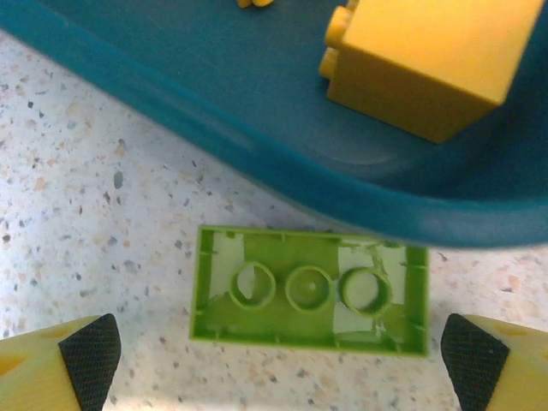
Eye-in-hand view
Prompt: Suppose a haze effect is added that grows stronger toward the top of the picture; which of the green lego located at (308, 291) or the yellow lego located at (428, 60) looks hazier?
Response: the yellow lego

Prompt: If the gripper were directly over the yellow lego located at (428, 60) but should be over the green lego located at (308, 291), which way should it shift to correct the error, left or right?
Response: left

Prompt: If someone viewed this photo upside down, would the yellow lego located at (428, 60) look lower than the green lego located at (308, 291) to them?
Response: yes

